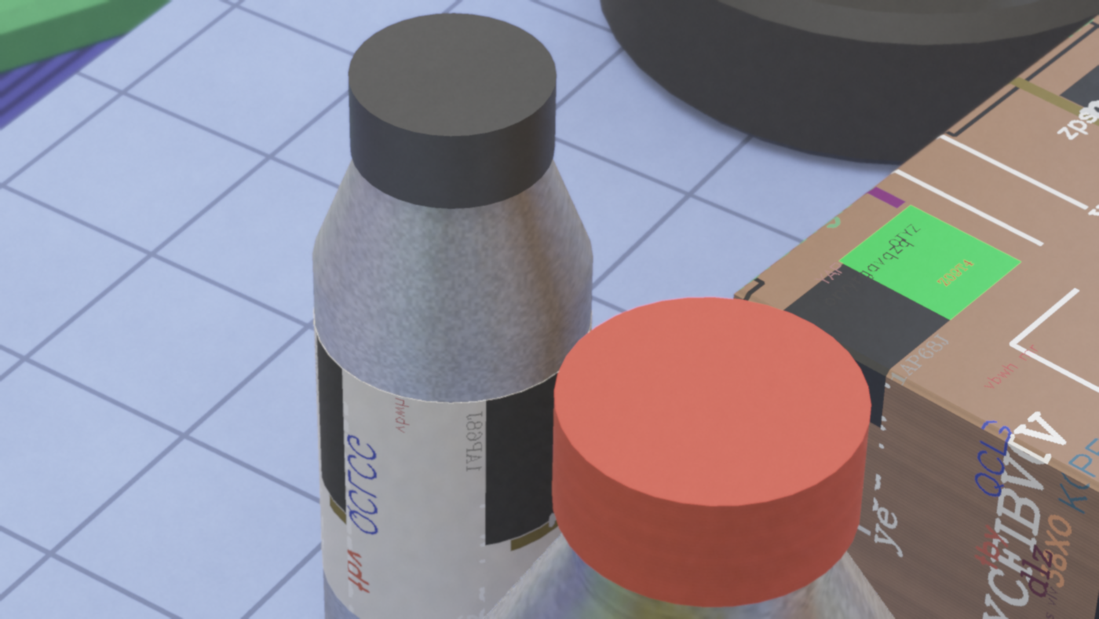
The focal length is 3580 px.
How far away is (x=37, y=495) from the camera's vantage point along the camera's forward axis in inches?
23.86

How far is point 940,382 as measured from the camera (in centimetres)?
48.2

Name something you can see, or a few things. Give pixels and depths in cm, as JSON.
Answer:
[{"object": "bottle", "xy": [443, 321], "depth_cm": 51.9}]

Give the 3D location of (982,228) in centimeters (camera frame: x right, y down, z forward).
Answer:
(6.1, -1.1, 50.8)

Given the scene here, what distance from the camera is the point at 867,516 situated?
0.50m

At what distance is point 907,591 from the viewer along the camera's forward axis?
0.50 meters

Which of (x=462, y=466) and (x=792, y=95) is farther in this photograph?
(x=792, y=95)

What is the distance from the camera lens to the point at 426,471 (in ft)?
1.76

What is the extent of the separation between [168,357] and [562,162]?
91 mm

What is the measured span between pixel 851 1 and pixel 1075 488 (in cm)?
20.7

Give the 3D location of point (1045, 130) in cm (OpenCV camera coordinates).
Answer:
(7.3, -2.6, 52.6)

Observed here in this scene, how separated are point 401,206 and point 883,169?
0.18m

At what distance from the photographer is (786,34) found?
66.2 cm

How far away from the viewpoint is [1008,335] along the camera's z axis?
1.607 feet

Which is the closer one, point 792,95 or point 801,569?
point 801,569

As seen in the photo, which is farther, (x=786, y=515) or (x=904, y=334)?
(x=904, y=334)

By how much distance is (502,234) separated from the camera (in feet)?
1.69

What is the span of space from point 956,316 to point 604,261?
17.1 cm
